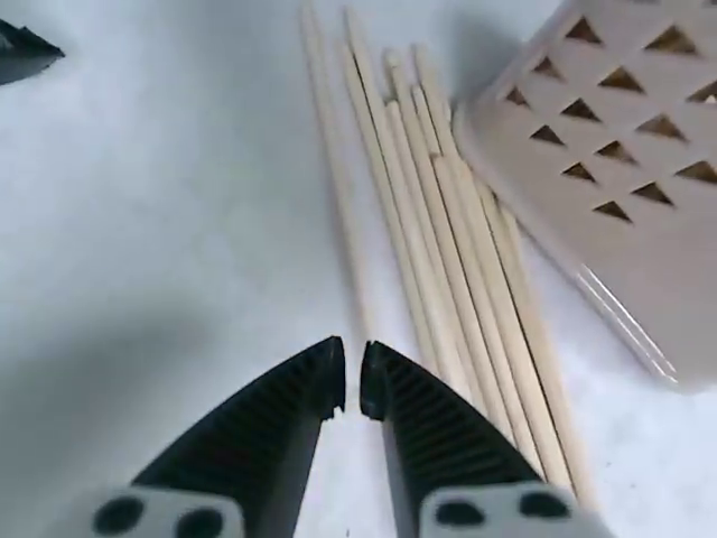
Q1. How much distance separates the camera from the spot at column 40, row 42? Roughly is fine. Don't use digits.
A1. Fifteen centimetres

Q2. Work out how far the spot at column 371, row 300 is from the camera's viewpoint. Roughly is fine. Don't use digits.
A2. Eighteen centimetres

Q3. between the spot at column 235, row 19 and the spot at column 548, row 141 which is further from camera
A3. The spot at column 235, row 19

